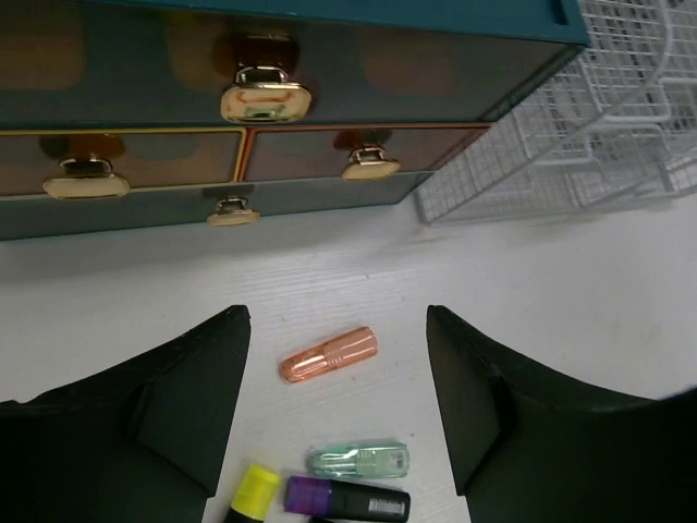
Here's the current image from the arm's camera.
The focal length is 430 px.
- Pixel [141, 209] — depth?
[A] 30.0 centimetres [B] 55.5 centimetres
- [A] 30.0 centimetres
- Determine whether pixel [283, 376] is located at a distance greater than 14 centimetres from the camera.
[A] No [B] Yes
- [B] Yes
- In the actual world, pixel [614, 239] is how far from pixel [283, 376]?
[A] 78.1 centimetres [B] 43.5 centimetres [C] 140.2 centimetres
- [B] 43.5 centimetres
- If you measured straight from pixel [431, 206] to pixel [339, 476] with a ruler, what would you get?
[A] 18.8 centimetres [B] 37.3 centimetres [C] 26.4 centimetres [D] 13.3 centimetres
- [C] 26.4 centimetres
